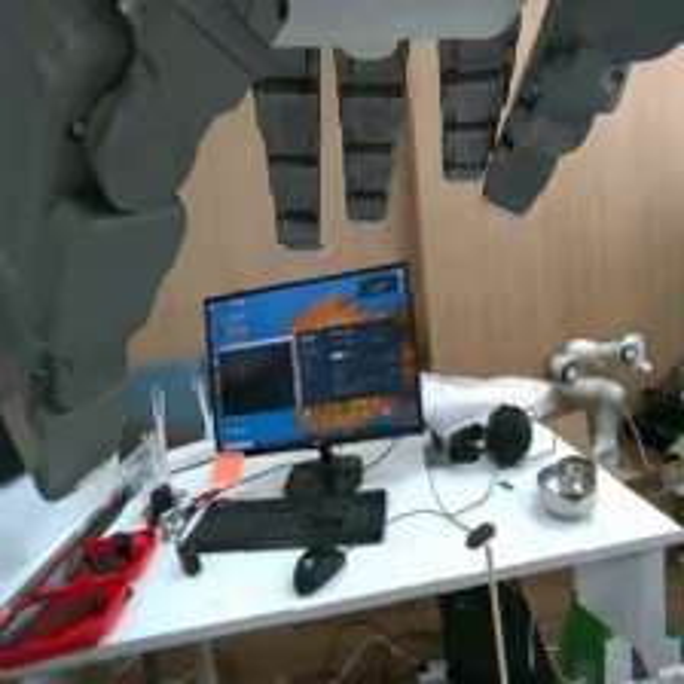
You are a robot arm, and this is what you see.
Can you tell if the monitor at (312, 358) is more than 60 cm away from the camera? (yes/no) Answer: Yes.
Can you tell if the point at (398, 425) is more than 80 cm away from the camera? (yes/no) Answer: Yes.
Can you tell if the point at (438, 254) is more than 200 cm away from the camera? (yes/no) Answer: Yes.
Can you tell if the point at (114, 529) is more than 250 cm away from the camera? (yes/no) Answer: No.
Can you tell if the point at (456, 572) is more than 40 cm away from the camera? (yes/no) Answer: Yes.
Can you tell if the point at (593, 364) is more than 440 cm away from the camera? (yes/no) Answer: No.
